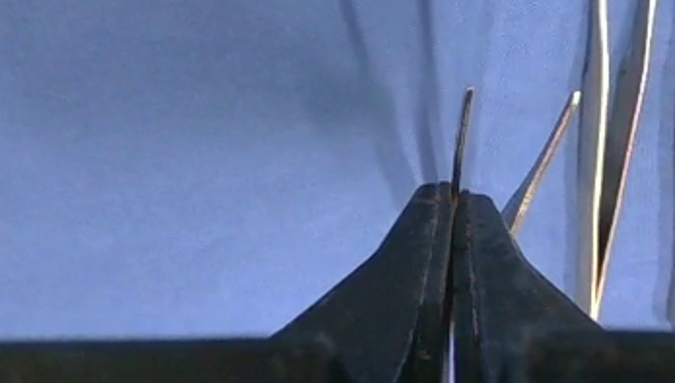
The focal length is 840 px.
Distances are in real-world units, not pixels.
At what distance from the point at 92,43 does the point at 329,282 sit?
0.08 meters

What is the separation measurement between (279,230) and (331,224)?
0.01 meters

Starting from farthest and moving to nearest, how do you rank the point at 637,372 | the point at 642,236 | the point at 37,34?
the point at 642,236 > the point at 37,34 > the point at 637,372

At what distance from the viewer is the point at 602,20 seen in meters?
0.15

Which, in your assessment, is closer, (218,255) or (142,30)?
(142,30)

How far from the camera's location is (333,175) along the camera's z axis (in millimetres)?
170

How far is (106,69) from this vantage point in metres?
0.15

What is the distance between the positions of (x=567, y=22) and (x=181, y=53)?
2.75 inches

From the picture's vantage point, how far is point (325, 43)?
0.15 m

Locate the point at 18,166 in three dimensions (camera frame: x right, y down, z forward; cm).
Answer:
(-5.5, -0.5, 15.7)

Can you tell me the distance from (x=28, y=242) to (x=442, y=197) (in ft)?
0.26

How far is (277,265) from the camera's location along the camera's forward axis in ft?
0.60

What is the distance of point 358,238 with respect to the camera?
0.18 metres

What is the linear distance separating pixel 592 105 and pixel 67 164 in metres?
0.10

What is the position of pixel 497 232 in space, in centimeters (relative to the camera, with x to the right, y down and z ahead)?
(2.3, 0.6, 11.8)

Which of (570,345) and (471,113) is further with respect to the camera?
(471,113)

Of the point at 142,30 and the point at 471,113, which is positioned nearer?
the point at 142,30

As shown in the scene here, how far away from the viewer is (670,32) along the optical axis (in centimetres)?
15.7

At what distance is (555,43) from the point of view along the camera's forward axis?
15.5 centimetres

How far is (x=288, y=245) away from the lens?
18.1 cm

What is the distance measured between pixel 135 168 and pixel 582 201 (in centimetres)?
9.5

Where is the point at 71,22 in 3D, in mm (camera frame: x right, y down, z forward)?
(-42, -27, 139)

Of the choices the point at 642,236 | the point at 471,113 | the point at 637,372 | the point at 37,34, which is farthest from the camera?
the point at 642,236
